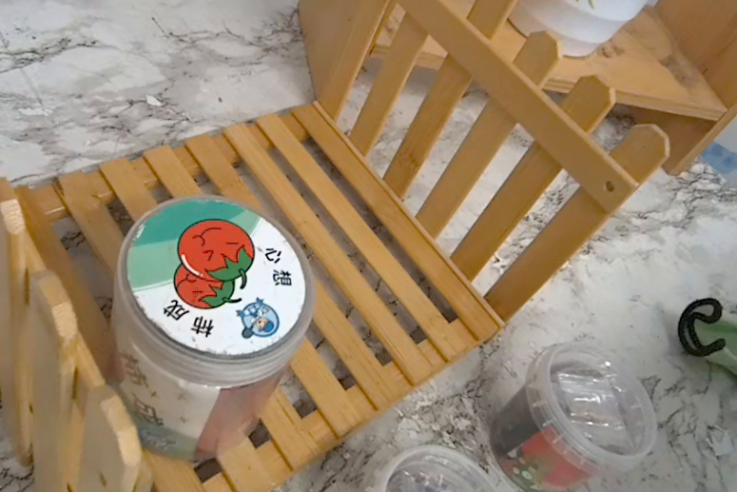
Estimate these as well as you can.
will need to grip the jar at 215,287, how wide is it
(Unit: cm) 7.5 centimetres
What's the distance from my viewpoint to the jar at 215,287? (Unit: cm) 26.0 centimetres
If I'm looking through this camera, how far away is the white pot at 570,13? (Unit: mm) 489 millimetres
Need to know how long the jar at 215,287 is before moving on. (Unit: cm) 11.1 centimetres
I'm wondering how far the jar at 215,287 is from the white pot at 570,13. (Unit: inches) 15.1 inches
